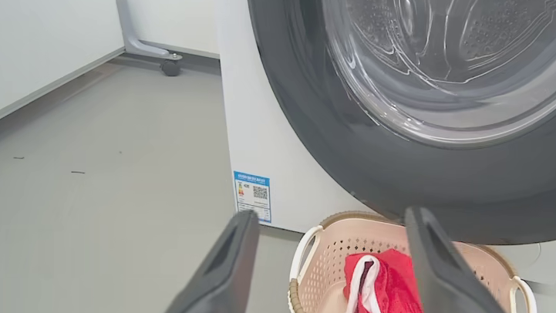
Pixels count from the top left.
Question: Is the surface at (362, 105) nearer to the point the photo was taken from than the surface at (75, 185)?
Answer: yes

Question: Which is closer: the clothes at (402, 303), the surface at (25, 144)?
Answer: clothes at (402, 303)

Question: what is distance of the surface at (501, 30) to the camera
Report lengths in mm. No need to be exact. Leave out the unit.
Answer: 417

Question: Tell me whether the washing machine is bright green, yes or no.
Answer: No, it's white and dark grey.

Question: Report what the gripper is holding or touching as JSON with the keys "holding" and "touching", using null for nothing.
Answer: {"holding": null, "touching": null}

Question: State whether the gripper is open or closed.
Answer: Open

